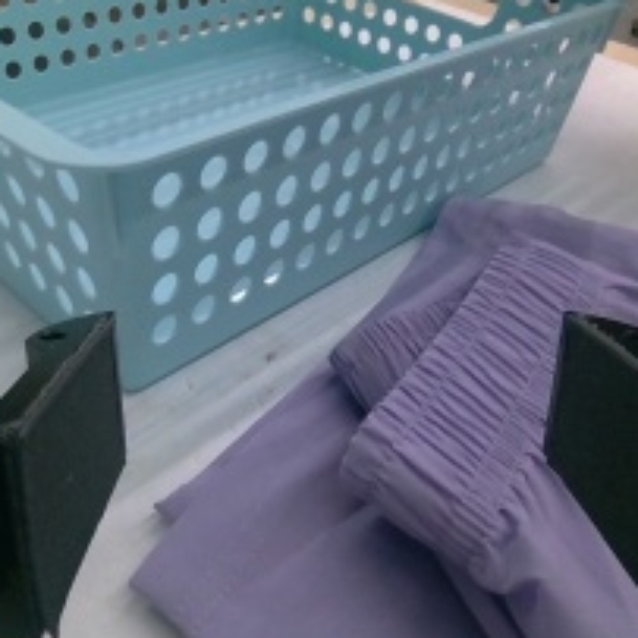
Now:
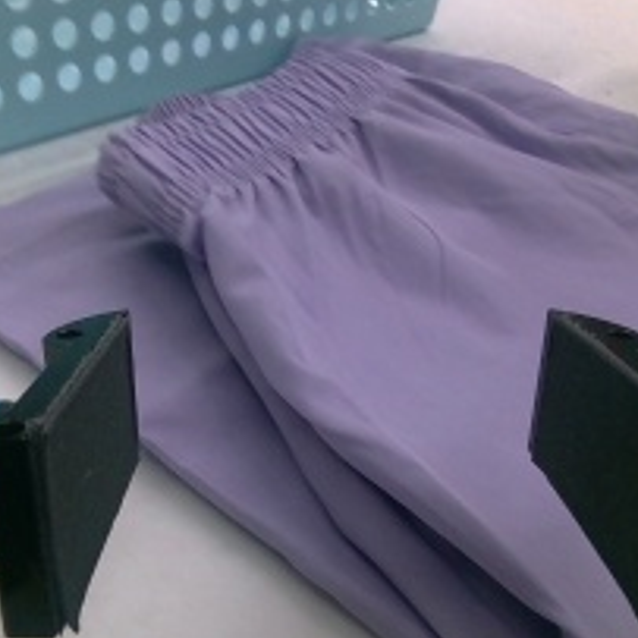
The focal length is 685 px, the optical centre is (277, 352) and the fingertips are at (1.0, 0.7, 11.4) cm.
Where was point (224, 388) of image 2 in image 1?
out of view
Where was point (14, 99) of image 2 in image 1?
[186, 324]
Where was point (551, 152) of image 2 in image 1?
out of view
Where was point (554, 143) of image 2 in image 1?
out of view
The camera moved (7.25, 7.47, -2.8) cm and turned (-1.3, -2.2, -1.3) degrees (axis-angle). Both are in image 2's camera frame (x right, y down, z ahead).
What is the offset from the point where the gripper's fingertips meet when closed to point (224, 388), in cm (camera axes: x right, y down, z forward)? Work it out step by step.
In image 1: out of view, so can't triangulate
Depth by eye ≈ 16.6 cm
Right of the camera = (x - centre x) * depth / focal length = (224 - 277) * 16.6 / 685 = -1.3 cm
Down from the camera = (y - centre y) * depth / focal length = (388 - 352) * 16.6 / 685 = 0.9 cm
Offset = (right, down, depth) - fingertips = (-1.3, 0.9, 16.6) - (1.0, 0.7, 11.4) = (-2.3, 0.2, 5.2) cm
Between the fingers? no
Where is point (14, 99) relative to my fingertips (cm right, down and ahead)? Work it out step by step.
In image 1: (186, 324)
Lens distortion: small
With the camera's turn undone = (186, 324) rotated by (1.3, 2.2, 1.3) degrees = (213, 307)
Shift in y = 307 - 99 = 208 px
Pixels from centre = 307 - 352 = -45 px
Depth = (focal length * move down - pixels from centre * move ahead) / shift = (685 * 7.47 - (-45) * (-2.8)) / 208 = (5116.95 - 126) / 208 = 4990.95 / 208 = 24.0 cm
Right of the camera ≈ -9.3 cm
Down from the camera ≈ -9.0 cm
Offset = (right, down, depth) - fingertips = (-9.3, -9.0, 24.0) - (1.0, 0.7, 11.4) = (-10.3, -9.7, 12.6) cm
Between the fingers? no
